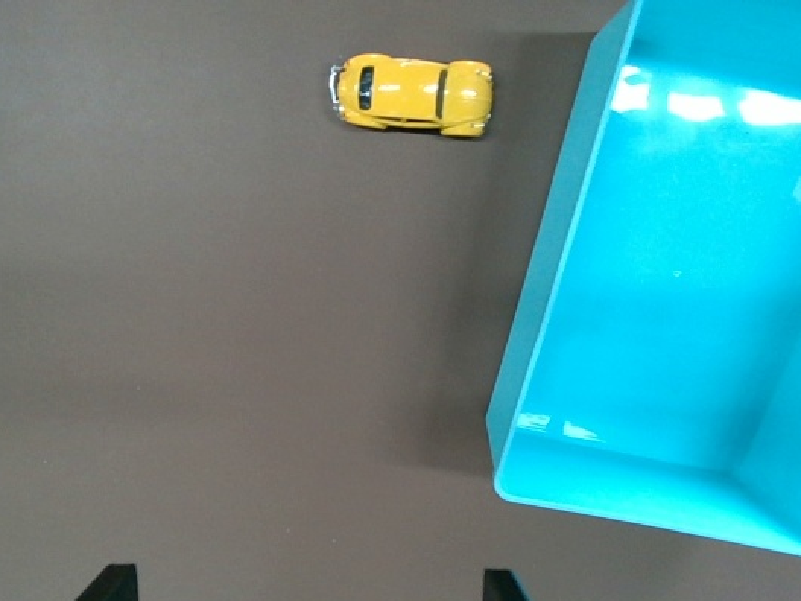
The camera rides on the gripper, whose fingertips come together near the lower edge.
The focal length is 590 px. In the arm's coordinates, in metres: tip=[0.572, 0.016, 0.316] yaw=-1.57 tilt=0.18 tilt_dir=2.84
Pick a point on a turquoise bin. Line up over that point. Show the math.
Turquoise bin: pixel (666, 391)
Where the gripper would land: (358, 328)
Error right in the image: about 0.249 m
Error up in the image: about -0.051 m
Image right, in the arm's axes = (cos(yaw), sin(yaw)) = (cos(-1.57), sin(-1.57)) = (0.001, -1.000)
Image up, in the arm's axes = (-sin(yaw), cos(yaw)) = (1.000, 0.001)
Move = error right * image right + error up * image up = 0.249 * (0.001, -1.000) + (-0.051) * (1.000, 0.001) = (-0.051, -0.249) m
Target = tip + move = (0.572, 0.016) + (-0.051, -0.249) = (0.521, -0.233) m
Length of the move = sqrt((-0.051)^2 + (-0.249)^2) = 0.254 m
Lined up to begin with (within 0.02 m)? 0.254 >= 0.02, so no
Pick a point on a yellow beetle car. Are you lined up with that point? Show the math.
Yellow beetle car: pixel (379, 92)
Where the gripper would land: (358, 328)
Error right in the image: about 0.016 m
Error up in the image: about 0.169 m
Image right, in the arm's axes = (cos(yaw), sin(yaw)) = (cos(-1.57), sin(-1.57)) = (0.001, -1.000)
Image up, in the arm's axes = (-sin(yaw), cos(yaw)) = (1.000, 0.001)
Move = error right * image right + error up * image up = 0.016 * (0.001, -1.000) + 0.169 * (1.000, 0.001) = (0.169, -0.016) m
Target = tip + move = (0.572, 0.016) + (0.169, -0.016) = (0.741, 0.000) m
Length of the move = sqrt(0.169^2 + (-0.016)^2) = 0.170 m
Lined up (within 0.02 m)? 0.170 >= 0.02, so no
